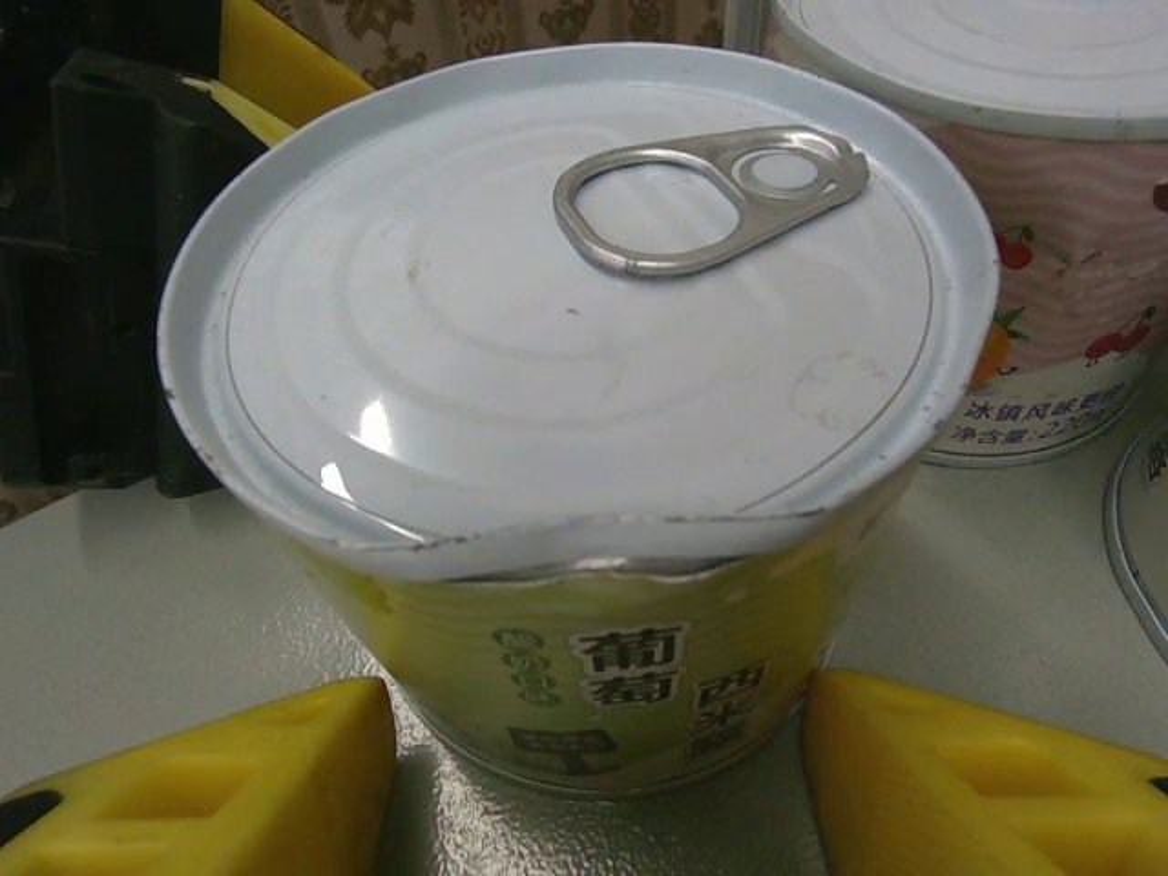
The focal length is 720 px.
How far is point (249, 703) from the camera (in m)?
0.103
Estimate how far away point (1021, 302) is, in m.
0.093
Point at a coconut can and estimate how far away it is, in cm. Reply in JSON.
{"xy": [590, 488], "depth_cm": 5.1}
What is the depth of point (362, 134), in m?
0.082
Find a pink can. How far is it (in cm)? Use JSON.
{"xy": [1041, 95], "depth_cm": 7.7}
